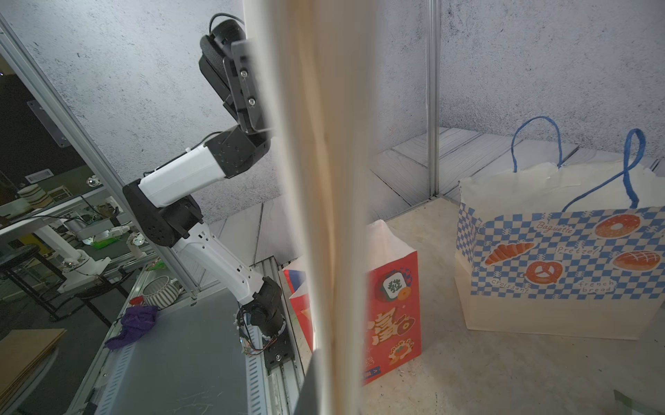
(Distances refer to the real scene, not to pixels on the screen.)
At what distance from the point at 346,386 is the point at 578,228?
443 millimetres

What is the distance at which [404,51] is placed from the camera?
71.0 centimetres

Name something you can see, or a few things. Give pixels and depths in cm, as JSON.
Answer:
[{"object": "blue checkered bakery bag", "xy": [561, 258], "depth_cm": 36.6}, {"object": "red paper bag", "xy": [392, 305], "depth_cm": 38.5}]

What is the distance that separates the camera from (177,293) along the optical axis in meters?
0.80

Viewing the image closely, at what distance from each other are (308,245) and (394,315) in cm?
35.9

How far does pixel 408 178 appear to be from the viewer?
3.033ft

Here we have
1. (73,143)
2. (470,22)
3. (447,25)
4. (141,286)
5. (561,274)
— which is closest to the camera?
(561,274)

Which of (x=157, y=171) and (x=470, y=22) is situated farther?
(x=470, y=22)

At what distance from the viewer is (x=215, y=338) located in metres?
0.64

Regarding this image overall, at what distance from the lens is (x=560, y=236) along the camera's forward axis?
1.142 feet

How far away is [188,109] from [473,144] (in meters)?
0.84

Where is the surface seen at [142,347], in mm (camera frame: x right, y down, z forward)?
(-541, 344, 677)

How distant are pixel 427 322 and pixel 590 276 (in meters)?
0.28

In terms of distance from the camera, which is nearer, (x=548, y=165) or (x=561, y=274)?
(x=561, y=274)

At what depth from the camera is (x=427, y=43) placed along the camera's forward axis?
28.08 inches

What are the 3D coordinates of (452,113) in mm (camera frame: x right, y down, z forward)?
(418, -338, 781)

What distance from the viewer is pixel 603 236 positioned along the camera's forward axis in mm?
332

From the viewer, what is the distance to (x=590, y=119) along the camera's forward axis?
0.49m
